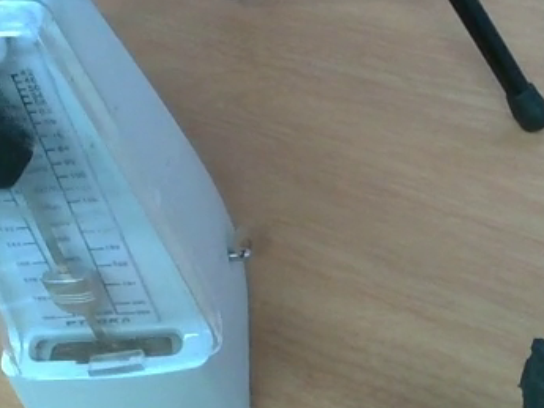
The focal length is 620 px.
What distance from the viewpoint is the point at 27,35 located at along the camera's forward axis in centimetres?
14.0

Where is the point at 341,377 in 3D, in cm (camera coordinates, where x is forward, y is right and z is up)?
(28.3, 3.0, -7.6)

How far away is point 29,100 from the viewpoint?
0.510ft

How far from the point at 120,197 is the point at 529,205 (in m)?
0.229

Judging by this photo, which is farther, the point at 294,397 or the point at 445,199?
the point at 445,199

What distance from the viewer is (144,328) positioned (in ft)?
0.728

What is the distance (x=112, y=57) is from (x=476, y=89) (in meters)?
0.270

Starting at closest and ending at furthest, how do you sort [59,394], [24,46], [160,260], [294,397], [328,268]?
[24,46] → [160,260] → [59,394] → [294,397] → [328,268]

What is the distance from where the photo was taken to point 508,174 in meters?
0.341

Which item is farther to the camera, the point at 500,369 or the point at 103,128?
the point at 500,369

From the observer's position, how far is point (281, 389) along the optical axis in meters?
0.282

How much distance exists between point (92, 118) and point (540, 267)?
234mm

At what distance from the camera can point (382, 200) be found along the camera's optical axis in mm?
338

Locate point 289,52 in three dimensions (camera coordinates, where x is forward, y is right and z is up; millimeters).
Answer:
(415, 11, 102)

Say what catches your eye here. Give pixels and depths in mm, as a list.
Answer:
- small white pyramid metronome [95, 259]: 198 mm

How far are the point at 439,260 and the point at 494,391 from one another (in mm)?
66

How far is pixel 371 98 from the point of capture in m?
0.384

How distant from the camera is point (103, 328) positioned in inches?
8.69
